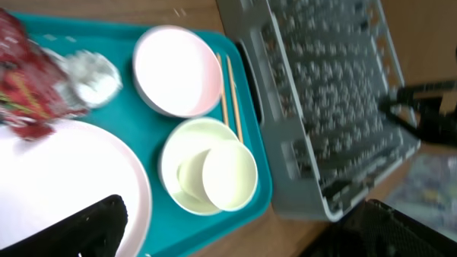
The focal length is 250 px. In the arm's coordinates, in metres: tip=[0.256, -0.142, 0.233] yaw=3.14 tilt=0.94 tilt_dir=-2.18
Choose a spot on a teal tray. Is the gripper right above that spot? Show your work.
Teal tray: pixel (183, 231)
Where the gripper would land: (109, 194)
Error right in the image ≈ 0.094 m
Error up in the image ≈ -0.048 m
Image right, in the arm's axes = (cos(yaw), sin(yaw)) = (cos(3.14), sin(3.14)) = (-1.000, 0.002)
Image up, in the arm's axes = (-sin(yaw), cos(yaw)) = (-0.002, -1.000)
Move = error right × image right + error up × image up = 0.094 × (-1.000, 0.002) + (-0.048) × (-0.002, -1.000) = (-0.094, 0.048) m
Target = tip + move = (0.256, -0.142) + (-0.094, 0.048) = (0.162, -0.094) m
Length of the move = √((-0.094)² + 0.048²) = 0.106 m
Lined up (within 0.02 m)? 0.106 ≥ 0.02, so no
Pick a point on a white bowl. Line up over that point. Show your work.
White bowl: pixel (178, 79)
Where the gripper would land: (109, 194)
Error right in the image ≈ 0.067 m
Error up in the image ≈ 0.160 m
Image right, in the arm's axes = (cos(yaw), sin(yaw)) = (cos(3.14), sin(3.14)) = (-1.000, 0.002)
Image up, in the arm's axes = (-sin(yaw), cos(yaw)) = (-0.002, -1.000)
Move = error right × image right + error up × image up = 0.067 × (-1.000, 0.002) + 0.160 × (-0.002, -1.000) = (-0.067, -0.160) m
Target = tip + move = (0.256, -0.142) + (-0.067, -0.160) = (0.189, -0.302) m
Length of the move = √((-0.067)² + (-0.160)²) = 0.173 m
Lined up before moving (within 0.02 m)? 0.173 ≥ 0.02, so no
